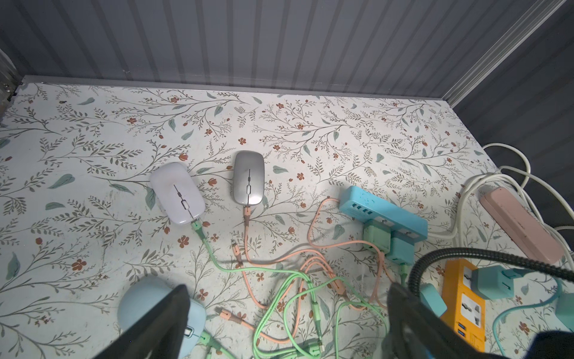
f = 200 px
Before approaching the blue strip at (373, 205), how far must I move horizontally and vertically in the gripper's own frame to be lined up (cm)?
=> The in-plane displacement from the gripper axis to the blue strip at (373, 205) amounts to 15.2 centimetres to the right and 11.1 centimetres down.
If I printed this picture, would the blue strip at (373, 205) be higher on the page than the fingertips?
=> Yes.
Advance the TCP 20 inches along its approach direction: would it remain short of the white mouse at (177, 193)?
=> no
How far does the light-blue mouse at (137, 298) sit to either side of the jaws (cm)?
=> Roughly 18.5 centimetres to the left.
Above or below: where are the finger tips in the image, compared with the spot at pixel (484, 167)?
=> In the image, the finger tips are below the spot at pixel (484, 167).
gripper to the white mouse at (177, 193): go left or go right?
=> It's left for the white mouse at (177, 193).
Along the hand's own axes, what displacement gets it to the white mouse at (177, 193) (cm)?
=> It's 17.4 centimetres to the left, 7.5 centimetres down and 21.3 centimetres forward in the gripper's frame.
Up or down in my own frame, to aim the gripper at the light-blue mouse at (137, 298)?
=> Shift down.
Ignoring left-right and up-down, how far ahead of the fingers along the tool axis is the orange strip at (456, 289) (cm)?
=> Approx. 16.1 centimetres.
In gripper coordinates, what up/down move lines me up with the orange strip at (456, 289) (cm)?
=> Go 22.0 centimetres down.
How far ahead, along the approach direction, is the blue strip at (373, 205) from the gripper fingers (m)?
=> 0.235 metres in the pointing direction.
